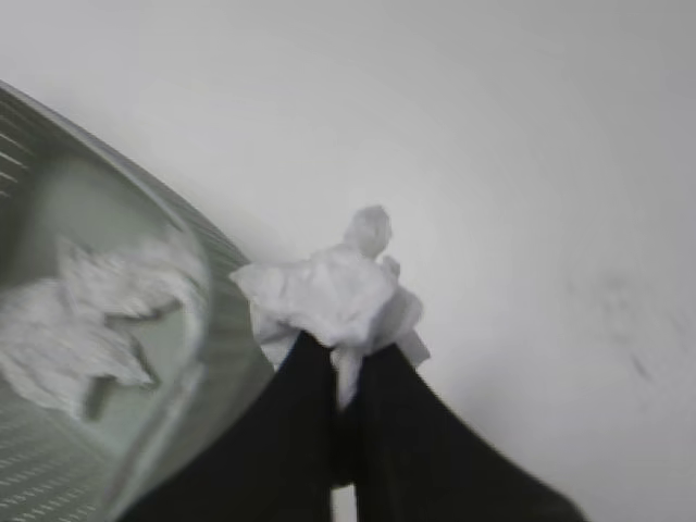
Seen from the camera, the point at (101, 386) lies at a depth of 31.4 cm.
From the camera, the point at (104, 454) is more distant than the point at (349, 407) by 20.6 cm.
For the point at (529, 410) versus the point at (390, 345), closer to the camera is the point at (390, 345).
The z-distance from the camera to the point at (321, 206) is 33.5 cm.
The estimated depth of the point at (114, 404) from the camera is 31.4 cm.
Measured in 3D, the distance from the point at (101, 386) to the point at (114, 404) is 1.3 cm.
